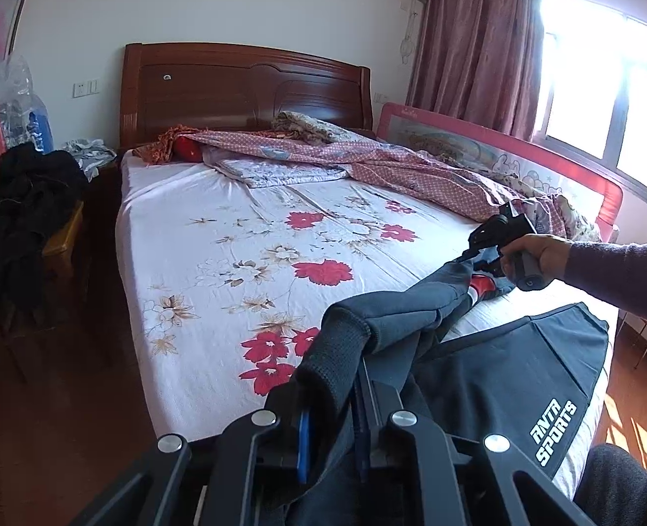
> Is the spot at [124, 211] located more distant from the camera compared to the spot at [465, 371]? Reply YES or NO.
YES
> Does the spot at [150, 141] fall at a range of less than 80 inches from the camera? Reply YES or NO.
YES
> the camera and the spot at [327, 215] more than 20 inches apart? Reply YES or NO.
YES
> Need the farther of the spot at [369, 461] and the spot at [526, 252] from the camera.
spot at [526, 252]
